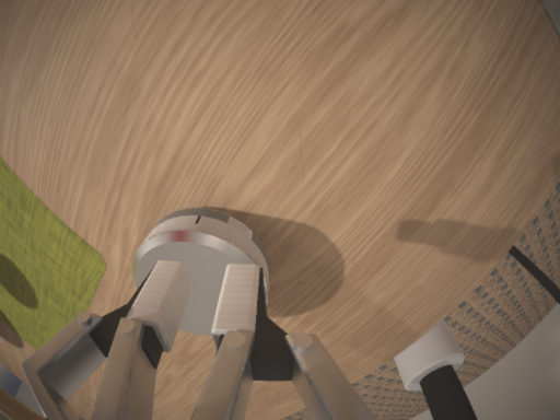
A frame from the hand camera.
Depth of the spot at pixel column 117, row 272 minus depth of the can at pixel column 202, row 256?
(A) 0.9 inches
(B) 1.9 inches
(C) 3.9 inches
(B)
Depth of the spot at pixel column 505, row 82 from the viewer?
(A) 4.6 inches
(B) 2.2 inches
(A)
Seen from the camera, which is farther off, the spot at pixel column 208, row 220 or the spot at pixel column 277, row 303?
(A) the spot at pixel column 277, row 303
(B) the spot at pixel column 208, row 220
(A)
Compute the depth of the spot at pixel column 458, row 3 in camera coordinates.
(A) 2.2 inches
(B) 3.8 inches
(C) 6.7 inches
(B)
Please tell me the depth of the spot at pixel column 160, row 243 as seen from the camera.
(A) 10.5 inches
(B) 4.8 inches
(B)
